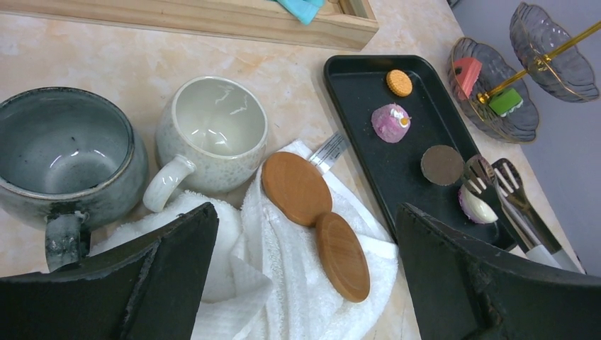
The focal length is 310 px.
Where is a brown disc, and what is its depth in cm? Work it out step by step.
Location: (339, 247)
Opposite edges: (323, 214), (361, 301)
Size in pixels = sqrt((361 - 323)**2 + (301 - 214)**2) = 95 px
Physical size ~ 8.6 cm
Distance = focal length * physical size / size in pixels = 310 * 8.6 / 95 = 28.1 cm
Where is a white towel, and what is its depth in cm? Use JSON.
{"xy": [272, 299], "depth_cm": 21.0}
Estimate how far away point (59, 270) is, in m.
0.073
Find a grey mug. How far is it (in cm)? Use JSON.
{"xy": [74, 157], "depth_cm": 26.0}
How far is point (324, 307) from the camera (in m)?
0.244
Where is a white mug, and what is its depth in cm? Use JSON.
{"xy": [211, 129], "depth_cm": 31.8}
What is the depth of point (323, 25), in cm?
41.9
